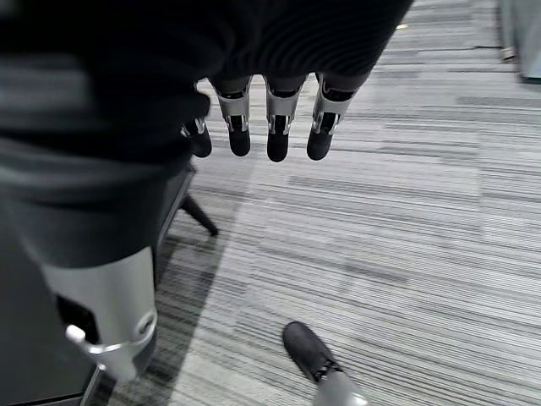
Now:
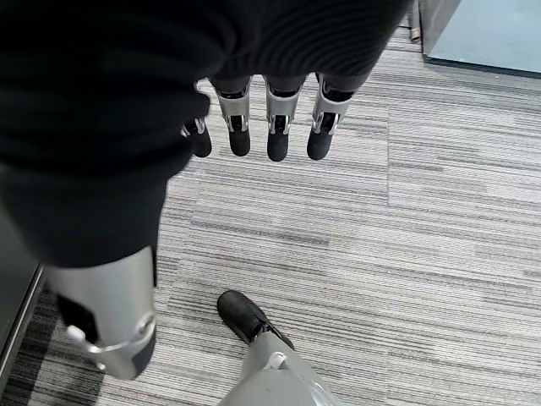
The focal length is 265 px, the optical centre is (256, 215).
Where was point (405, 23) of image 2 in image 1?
[494, 43]
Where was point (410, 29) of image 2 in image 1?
[501, 48]
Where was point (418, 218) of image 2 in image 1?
[520, 259]
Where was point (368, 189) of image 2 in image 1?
[455, 223]
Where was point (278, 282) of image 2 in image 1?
[347, 319]
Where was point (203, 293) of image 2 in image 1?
[268, 321]
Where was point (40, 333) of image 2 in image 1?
hidden
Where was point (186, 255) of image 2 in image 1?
[253, 280]
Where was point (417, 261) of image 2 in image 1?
[520, 311]
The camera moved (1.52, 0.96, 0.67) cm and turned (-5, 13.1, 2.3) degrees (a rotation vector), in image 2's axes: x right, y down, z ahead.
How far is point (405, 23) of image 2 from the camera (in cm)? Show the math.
In image 1: (494, 43)
Lens distortion: small
Corrected for the turn = (494, 43) rotated by (5, -13.1, -2.3) degrees = (405, 31)
Disparity in y = 31 - 23 = 8 px, too small to triangulate
Depth by eye ~ 77.7 cm
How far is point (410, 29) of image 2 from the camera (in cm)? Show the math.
In image 1: (501, 48)
Lens distortion: small
Corrected for the turn = (501, 48) rotated by (5, -13.1, -2.3) degrees = (410, 36)
Disparity in y = 36 - 29 = 7 px, too small to triangulate
Depth by eye ~ 76.9 cm
